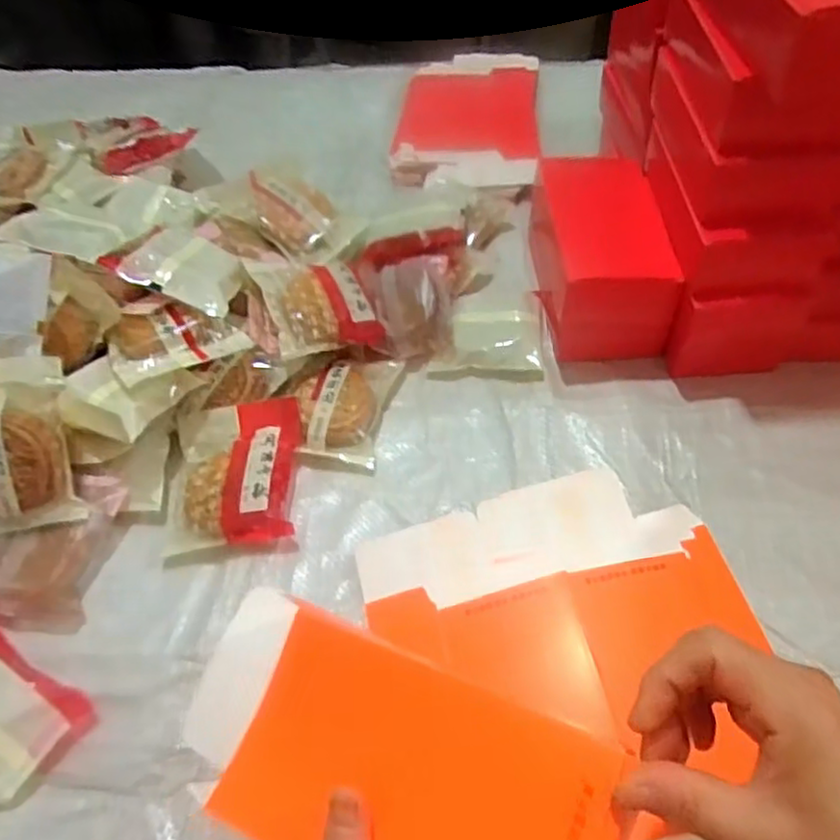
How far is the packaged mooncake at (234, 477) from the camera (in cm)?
53.0
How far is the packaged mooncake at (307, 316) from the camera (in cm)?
58.3
